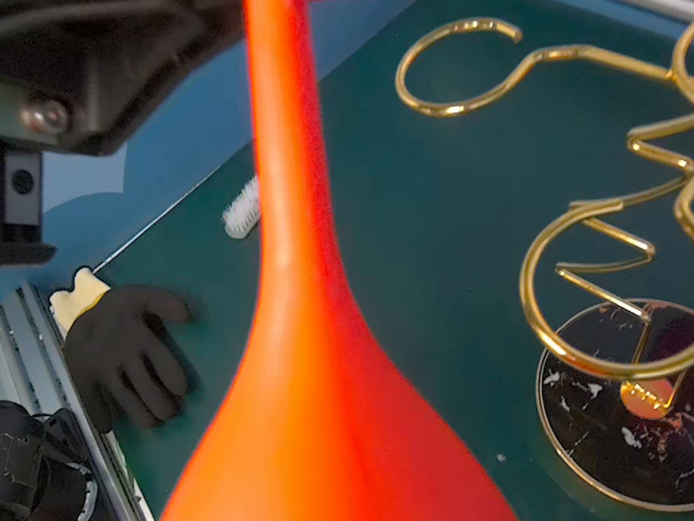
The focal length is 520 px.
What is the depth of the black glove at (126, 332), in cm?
57.3
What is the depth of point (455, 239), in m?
0.54
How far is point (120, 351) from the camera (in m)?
0.55
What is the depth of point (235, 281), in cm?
60.0
